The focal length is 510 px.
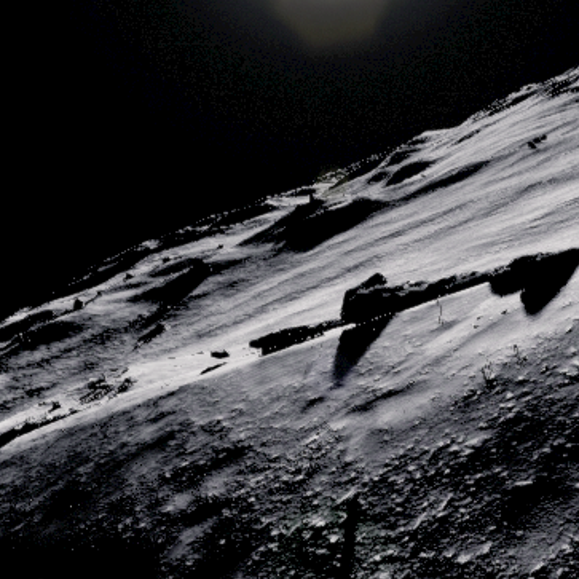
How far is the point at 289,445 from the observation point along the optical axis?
6619 millimetres

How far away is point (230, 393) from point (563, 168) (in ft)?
265

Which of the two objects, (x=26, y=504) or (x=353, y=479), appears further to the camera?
(x=26, y=504)

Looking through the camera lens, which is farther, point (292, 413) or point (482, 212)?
point (482, 212)

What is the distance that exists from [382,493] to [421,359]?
2568 millimetres

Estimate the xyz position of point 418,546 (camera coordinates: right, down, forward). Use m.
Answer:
(0.95, 1.85, 3.71)

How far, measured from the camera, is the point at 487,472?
388cm

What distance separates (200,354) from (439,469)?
117ft

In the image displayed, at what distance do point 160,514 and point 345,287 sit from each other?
2080 inches

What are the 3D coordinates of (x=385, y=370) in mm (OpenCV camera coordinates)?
(1369, 1140, 7149)

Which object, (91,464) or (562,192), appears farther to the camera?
(562,192)

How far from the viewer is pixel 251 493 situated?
19.2 feet

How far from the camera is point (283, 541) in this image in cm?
476

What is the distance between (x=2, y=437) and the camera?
2071cm

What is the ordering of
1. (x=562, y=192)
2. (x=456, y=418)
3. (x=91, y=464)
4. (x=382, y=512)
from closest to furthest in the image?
(x=382, y=512)
(x=456, y=418)
(x=91, y=464)
(x=562, y=192)

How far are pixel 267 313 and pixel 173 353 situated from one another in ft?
45.7

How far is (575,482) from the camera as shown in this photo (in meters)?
3.32

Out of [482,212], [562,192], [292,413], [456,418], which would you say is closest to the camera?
[456,418]

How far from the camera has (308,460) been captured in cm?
575

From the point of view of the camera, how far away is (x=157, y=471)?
7.92m

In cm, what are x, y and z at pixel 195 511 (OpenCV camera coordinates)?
(-109, 264, 636)

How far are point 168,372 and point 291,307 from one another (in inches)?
1310

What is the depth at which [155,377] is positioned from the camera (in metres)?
30.9
